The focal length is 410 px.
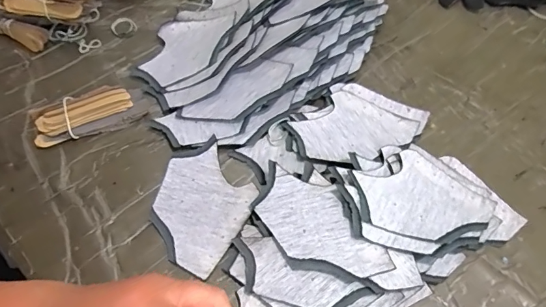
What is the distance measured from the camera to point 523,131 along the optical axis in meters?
0.48

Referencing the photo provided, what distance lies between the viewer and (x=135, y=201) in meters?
0.42

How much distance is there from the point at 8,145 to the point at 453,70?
21.17 inches

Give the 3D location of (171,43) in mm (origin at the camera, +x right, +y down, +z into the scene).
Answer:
(-131, -142, 529)

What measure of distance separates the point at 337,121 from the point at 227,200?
0.516 ft

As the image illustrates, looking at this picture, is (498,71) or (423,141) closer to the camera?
(423,141)

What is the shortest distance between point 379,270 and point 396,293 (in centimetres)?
2.9

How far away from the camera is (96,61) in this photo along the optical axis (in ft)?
1.71

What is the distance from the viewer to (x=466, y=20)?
1.897ft

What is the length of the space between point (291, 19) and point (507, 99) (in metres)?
0.28

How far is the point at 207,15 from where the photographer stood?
21.57 inches

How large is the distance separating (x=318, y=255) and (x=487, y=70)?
1.149 ft

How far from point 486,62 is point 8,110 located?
591mm

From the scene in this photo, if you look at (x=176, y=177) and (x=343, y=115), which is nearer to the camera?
(x=176, y=177)

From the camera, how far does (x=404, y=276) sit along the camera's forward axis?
1.184 feet

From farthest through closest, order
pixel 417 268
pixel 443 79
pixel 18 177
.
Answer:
1. pixel 443 79
2. pixel 18 177
3. pixel 417 268

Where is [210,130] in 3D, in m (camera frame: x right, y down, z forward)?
(-0.069, -0.026, 0.455)

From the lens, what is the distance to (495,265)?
1.292ft

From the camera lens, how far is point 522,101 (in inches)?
19.77

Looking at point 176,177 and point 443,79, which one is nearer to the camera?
point 176,177

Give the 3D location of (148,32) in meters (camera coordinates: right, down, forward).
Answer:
(-0.166, -0.162, 0.545)

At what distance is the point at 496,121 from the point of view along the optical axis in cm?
48.7

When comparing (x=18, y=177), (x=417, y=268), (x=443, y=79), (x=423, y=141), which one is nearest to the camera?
(x=417, y=268)
